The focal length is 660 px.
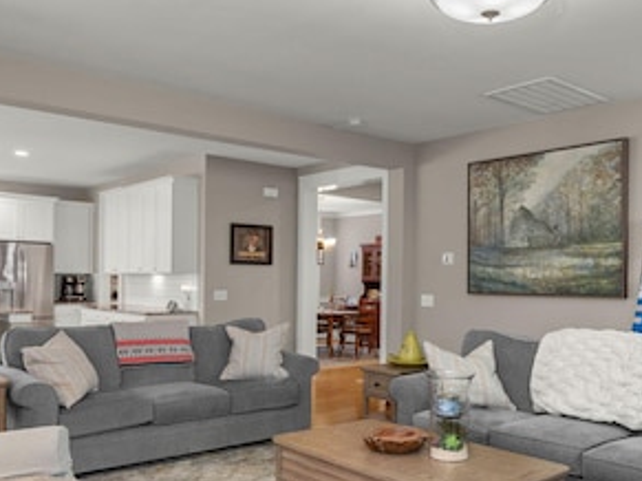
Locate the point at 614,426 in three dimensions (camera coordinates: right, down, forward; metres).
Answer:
(1.52, 0.96, 3.24)

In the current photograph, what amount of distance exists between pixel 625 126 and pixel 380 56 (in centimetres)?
197

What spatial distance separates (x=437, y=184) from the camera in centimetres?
611

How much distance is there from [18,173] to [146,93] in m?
4.51

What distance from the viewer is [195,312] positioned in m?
7.46

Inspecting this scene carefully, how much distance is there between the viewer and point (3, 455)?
257 centimetres

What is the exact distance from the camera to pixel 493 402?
374 centimetres

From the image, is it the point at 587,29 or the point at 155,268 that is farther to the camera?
the point at 155,268

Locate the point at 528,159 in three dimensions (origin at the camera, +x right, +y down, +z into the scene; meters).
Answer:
(1.67, -0.63, 5.24)

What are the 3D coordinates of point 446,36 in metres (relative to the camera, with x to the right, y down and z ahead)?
(0.69, -1.09, 3.62)

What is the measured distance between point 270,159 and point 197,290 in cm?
167

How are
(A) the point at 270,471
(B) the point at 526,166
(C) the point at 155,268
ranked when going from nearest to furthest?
(A) the point at 270,471 → (B) the point at 526,166 → (C) the point at 155,268

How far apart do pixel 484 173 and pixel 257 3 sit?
2885 mm

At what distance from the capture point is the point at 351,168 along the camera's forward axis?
7341mm

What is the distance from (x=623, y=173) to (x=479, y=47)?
5.35ft

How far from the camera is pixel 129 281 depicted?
8.85 metres

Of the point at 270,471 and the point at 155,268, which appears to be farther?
the point at 155,268

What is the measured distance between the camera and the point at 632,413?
321 centimetres

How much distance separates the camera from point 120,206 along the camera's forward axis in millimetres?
8544

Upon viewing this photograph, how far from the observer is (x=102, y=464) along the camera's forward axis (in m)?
4.03

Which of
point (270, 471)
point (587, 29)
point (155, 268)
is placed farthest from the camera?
point (155, 268)

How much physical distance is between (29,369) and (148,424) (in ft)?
2.56

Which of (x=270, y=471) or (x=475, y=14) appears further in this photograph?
(x=270, y=471)
